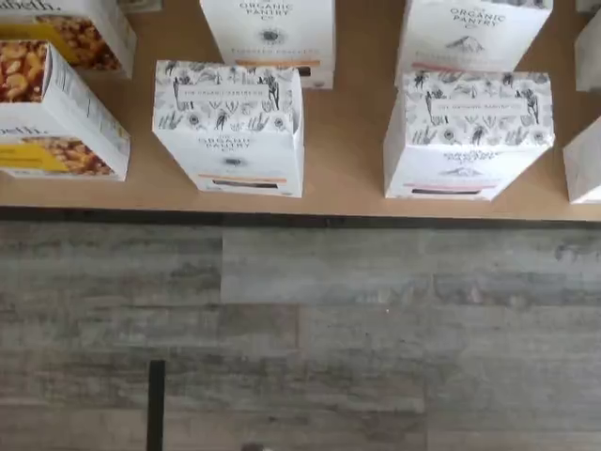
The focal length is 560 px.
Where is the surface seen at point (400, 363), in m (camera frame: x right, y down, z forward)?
(0.109, 0.151, 0.671)

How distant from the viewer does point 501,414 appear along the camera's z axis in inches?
25.76

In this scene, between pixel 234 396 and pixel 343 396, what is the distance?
12.9 cm

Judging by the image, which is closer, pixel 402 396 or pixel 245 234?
pixel 402 396

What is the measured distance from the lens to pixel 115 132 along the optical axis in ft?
2.025

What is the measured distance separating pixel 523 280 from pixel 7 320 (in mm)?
631

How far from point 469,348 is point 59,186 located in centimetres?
51.3

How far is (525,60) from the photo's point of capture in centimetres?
67.4

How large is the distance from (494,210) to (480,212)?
0.050 ft

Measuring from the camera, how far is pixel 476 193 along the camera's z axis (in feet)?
1.981

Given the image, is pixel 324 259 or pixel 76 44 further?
pixel 324 259

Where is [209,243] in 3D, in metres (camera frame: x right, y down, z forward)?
(-0.125, 0.010, 0.713)

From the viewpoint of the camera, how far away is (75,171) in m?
0.619

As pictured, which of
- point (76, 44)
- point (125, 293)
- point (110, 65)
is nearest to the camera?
point (76, 44)

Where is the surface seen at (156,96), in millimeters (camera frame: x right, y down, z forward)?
(-128, -117, 479)

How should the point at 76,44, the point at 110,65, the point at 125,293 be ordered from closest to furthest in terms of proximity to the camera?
the point at 76,44, the point at 110,65, the point at 125,293

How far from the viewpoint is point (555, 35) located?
2.229 ft

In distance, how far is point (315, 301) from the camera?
69.2cm

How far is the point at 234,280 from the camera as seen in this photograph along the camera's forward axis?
701mm

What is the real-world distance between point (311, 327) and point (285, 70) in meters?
0.328

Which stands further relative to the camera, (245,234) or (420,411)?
(245,234)

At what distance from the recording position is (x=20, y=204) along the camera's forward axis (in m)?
0.654

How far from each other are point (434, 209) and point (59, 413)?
19.63 inches
